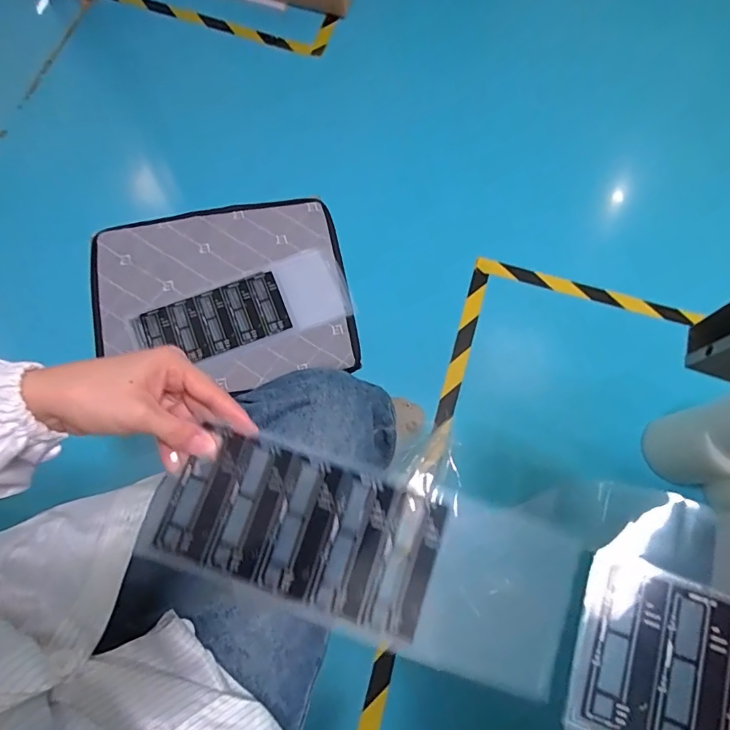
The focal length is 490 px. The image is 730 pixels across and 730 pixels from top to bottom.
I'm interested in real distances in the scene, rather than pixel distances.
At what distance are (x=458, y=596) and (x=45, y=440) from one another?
2.975ft

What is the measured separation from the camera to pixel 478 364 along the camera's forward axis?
3.689 feet

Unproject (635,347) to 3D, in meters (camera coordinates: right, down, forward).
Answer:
(0.611, -0.039, 1.101)

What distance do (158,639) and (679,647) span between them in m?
0.349

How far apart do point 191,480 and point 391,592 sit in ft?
0.500

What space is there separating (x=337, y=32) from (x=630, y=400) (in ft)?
4.134

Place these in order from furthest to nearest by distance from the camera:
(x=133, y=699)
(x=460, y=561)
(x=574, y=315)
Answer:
(x=574, y=315) → (x=460, y=561) → (x=133, y=699)

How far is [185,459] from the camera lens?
1.103ft

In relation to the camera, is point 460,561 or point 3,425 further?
point 460,561

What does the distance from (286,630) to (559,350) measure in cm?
94.1

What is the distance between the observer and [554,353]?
3.763 feet

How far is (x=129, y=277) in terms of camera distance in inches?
25.73

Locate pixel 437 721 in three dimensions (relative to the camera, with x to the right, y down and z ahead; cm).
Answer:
(12.9, 63.9, 87.5)

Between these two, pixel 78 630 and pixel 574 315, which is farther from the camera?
pixel 574 315

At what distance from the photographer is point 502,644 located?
92.0 cm

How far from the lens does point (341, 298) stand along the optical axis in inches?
25.98

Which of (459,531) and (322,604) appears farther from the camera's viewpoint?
(459,531)

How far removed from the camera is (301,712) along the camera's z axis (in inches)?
17.19

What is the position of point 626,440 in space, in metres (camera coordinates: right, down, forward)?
(0.569, 0.165, 1.064)

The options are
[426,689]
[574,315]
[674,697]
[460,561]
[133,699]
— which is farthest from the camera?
[574,315]

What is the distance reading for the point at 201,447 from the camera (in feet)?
1.098

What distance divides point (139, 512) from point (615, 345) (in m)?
1.043

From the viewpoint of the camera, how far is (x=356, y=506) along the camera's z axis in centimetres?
31.6
